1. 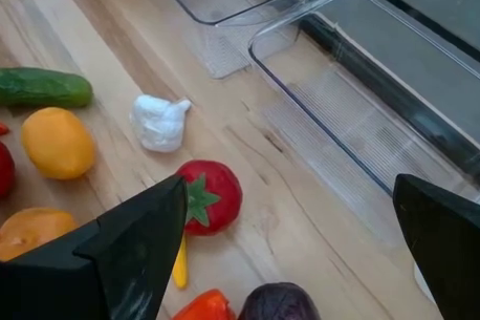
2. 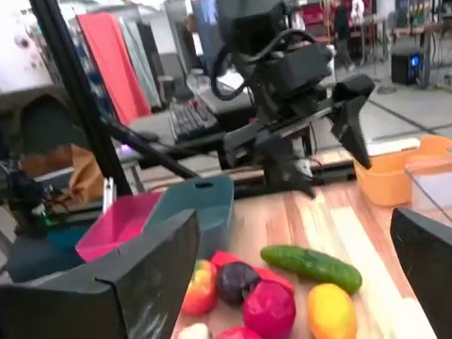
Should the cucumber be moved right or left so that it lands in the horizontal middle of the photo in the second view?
left
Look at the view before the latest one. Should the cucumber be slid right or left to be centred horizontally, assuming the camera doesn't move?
right
